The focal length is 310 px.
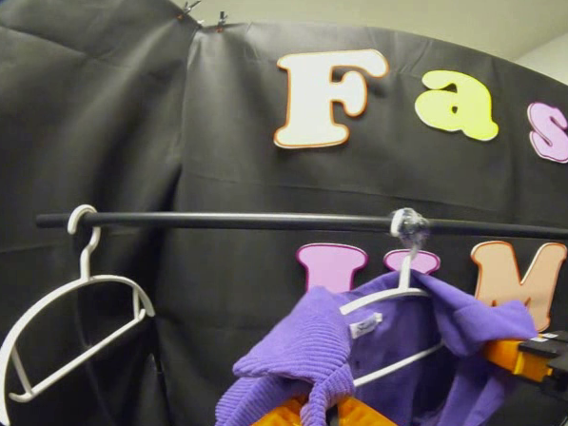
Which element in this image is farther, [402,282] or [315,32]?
[315,32]

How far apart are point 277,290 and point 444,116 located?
611 mm

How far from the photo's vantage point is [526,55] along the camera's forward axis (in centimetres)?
126.0

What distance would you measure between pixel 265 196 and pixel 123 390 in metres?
0.593

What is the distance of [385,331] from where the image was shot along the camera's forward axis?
0.872ft

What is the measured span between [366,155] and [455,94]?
32.2 centimetres

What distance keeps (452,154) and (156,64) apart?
0.730 metres

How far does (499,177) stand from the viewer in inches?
23.39

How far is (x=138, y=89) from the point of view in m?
0.551

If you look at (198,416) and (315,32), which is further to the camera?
(315,32)

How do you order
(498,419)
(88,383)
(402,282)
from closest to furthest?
(402,282)
(88,383)
(498,419)

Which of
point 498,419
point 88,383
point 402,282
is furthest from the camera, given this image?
point 498,419

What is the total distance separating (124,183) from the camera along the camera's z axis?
21.01 inches

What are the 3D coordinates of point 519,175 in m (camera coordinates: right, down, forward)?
(0.577, -0.131, 0.588)

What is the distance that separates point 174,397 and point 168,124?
0.755m

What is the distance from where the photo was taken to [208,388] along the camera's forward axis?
1.963 ft

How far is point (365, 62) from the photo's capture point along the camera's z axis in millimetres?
661

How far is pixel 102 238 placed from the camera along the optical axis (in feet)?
1.571

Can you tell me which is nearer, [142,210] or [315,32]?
[142,210]

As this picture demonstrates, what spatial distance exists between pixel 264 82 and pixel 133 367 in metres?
0.825

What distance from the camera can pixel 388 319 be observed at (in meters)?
0.269

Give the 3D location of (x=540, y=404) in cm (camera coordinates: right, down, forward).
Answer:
(70.7, 58.6, 44.3)

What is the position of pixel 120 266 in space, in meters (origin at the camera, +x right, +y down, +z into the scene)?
(-0.318, 0.105, 0.517)
